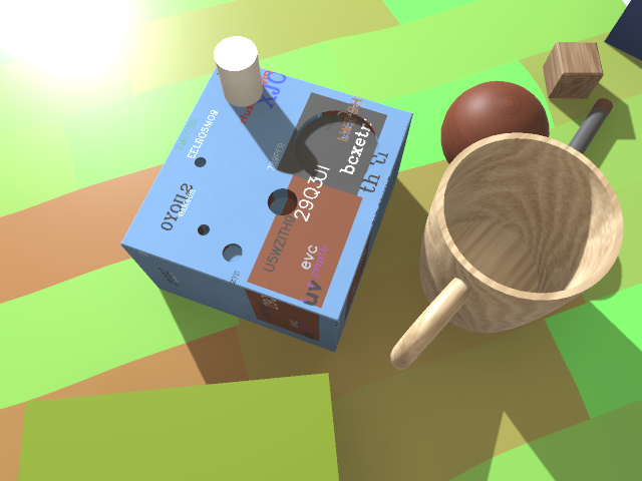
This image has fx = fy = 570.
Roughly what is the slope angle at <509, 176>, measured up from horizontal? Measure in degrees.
approximately 87°
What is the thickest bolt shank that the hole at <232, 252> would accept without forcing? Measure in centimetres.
approximately 0.9 cm
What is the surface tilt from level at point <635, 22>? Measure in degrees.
approximately 90°
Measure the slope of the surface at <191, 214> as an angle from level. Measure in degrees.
approximately 0°
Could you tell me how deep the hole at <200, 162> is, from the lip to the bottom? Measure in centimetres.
approximately 0.5 cm
